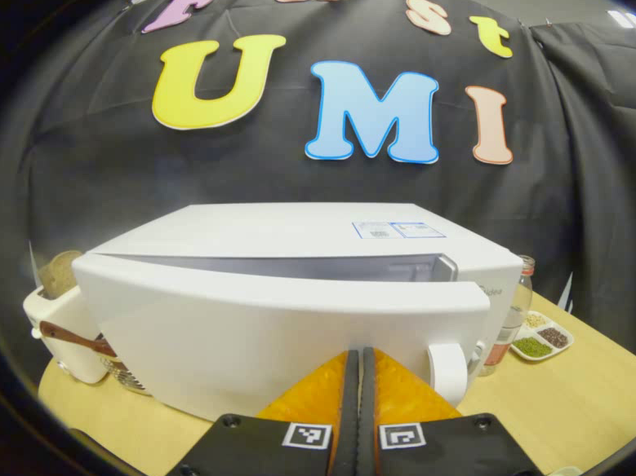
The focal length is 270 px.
[request] Estimate the true distance between the surface at (x=482, y=57) and the surface at (x=376, y=75).
[reply] Around 17.6 in.
[request] Estimate the true distance between the surface at (x=206, y=262) and the surface at (x=531, y=111).
[reply] Around 42.9 in.
[request] Estimate the true distance between the surface at (x=540, y=79) and the surface at (x=161, y=316).
[reply] Around 53.1 in.
[request] Checking: how far is the surface at (x=303, y=344) from my camera right now?
[reply] The depth is 5.6 in.
[request] What's the range from the camera to the surface at (x=531, y=111)?
[reply] I'd estimate 23.6 in.
[request] What distance is the surface at (x=482, y=57) from the camera at?
[reply] The camera is 21.6 in from the surface at (x=482, y=57).
